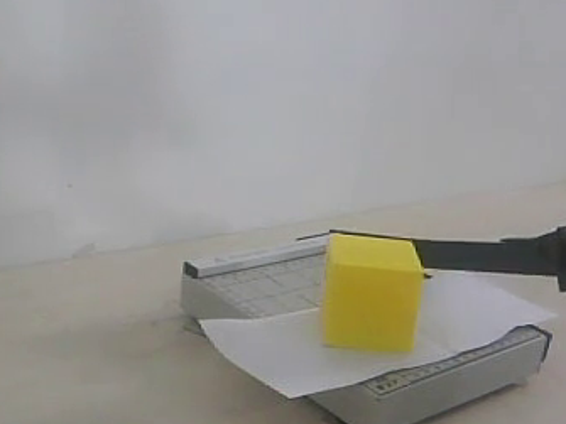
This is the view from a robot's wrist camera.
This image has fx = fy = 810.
Q: Check whether the width of the cube is under 10 cm.
A: No B: Yes
A: B
Q: Out of the blade and the cube, which one is the farther away?
A: the cube B: the blade
A: B
